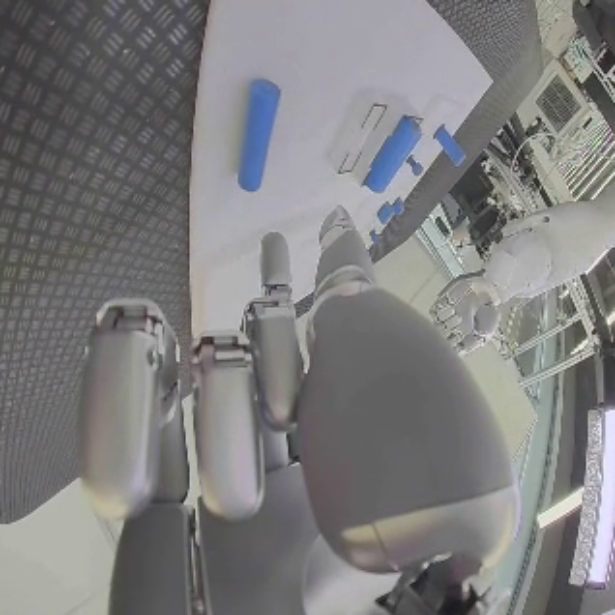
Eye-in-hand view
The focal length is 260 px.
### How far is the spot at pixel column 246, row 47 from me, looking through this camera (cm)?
around 9 centimeters

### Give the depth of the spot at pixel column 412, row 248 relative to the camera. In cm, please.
around 123 centimeters

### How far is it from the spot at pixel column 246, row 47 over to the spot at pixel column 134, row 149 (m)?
around 0.06 meters

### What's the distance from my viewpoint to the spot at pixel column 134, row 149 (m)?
around 0.10 meters

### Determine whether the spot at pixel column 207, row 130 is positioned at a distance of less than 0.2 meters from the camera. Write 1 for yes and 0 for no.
1

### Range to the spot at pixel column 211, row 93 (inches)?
around 4 inches

